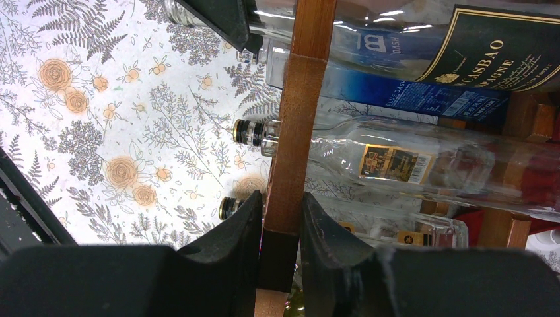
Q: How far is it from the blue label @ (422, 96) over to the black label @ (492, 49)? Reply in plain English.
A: I get 9.2 centimeters.
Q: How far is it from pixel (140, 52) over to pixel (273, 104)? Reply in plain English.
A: I get 18.0 centimeters.
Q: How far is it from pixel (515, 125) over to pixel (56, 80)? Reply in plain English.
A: I get 50.7 centimeters.
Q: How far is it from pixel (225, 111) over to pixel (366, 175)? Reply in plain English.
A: I get 21.4 centimeters.
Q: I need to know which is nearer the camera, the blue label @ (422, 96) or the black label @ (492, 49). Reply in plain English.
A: Should be the black label.
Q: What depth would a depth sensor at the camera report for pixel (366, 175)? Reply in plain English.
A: Around 23.1 centimeters.
